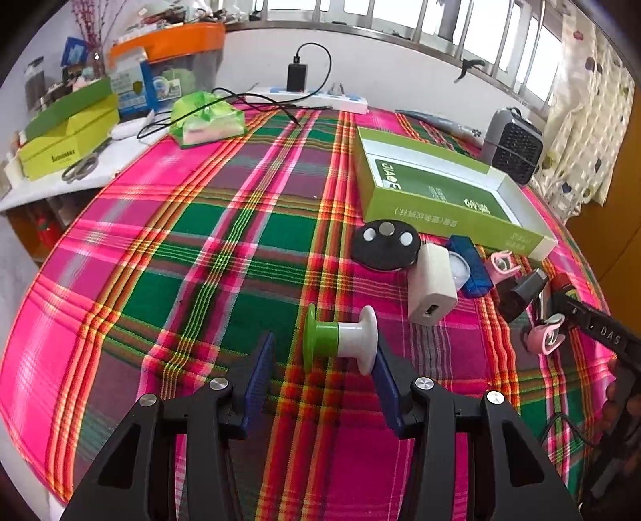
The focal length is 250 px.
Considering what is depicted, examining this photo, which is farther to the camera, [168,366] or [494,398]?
[168,366]

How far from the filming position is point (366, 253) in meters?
0.16

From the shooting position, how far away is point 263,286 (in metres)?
0.14

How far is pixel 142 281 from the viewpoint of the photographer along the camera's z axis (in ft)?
0.44

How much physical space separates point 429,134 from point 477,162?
7.92 inches

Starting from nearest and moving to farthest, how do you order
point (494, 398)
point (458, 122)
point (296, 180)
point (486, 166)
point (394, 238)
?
point (494, 398) < point (394, 238) < point (296, 180) < point (486, 166) < point (458, 122)

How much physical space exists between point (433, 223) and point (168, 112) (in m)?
0.57

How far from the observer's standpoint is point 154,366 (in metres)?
0.10

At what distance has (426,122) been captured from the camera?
1.547 ft

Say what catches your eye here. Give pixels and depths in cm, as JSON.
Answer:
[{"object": "green box lid", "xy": [436, 192], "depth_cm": 24.1}, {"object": "plaid counter", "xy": [200, 249], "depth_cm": 15.8}, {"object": "green-and-white spool", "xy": [341, 341], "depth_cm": 10.8}]

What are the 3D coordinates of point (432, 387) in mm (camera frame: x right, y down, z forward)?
(39, 40, 72)

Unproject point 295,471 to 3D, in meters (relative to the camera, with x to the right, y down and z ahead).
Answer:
(-0.011, 0.089, 0.084)

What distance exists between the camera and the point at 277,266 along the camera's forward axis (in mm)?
156

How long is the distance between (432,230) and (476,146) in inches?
17.80

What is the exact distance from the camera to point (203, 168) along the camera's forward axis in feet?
0.73

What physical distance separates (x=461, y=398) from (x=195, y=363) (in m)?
0.12

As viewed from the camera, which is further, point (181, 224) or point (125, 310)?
point (181, 224)

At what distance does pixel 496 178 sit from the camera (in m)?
0.28
